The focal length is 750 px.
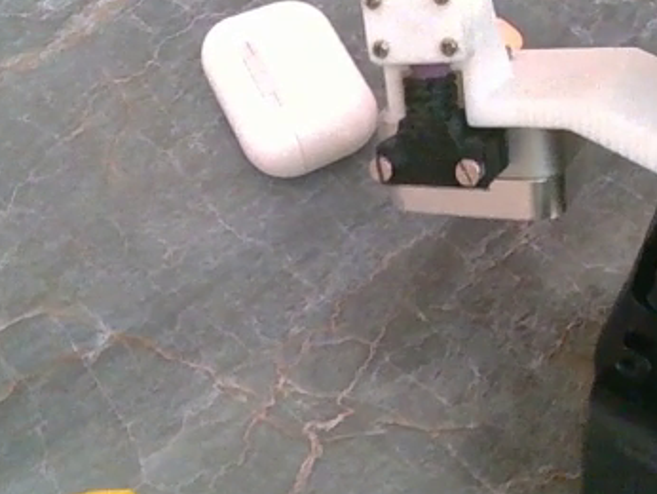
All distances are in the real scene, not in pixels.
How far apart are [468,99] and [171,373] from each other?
12.2 centimetres

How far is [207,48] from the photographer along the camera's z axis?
239mm

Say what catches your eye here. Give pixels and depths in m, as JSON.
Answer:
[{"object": "white case", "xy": [289, 88], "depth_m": 0.228}]

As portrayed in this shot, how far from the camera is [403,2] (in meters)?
0.135

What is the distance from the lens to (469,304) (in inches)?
8.73

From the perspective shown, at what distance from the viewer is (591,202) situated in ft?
0.767

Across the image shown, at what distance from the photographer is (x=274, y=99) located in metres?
0.226

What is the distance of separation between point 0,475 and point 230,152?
113 mm

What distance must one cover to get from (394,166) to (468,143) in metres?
0.018

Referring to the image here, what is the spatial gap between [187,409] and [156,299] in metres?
0.034

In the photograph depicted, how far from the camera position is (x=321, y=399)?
0.212 metres

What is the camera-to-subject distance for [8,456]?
0.209 meters

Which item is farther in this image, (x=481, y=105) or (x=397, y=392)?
(x=397, y=392)

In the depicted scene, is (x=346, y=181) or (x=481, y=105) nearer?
(x=481, y=105)

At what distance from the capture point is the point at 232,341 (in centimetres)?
22.0

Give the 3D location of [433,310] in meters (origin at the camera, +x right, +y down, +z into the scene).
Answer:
(0.032, 0.019, 0.221)

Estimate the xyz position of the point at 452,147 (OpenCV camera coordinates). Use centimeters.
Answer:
(2.5, -2.0, 14.6)

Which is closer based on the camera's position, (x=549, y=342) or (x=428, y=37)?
(x=428, y=37)
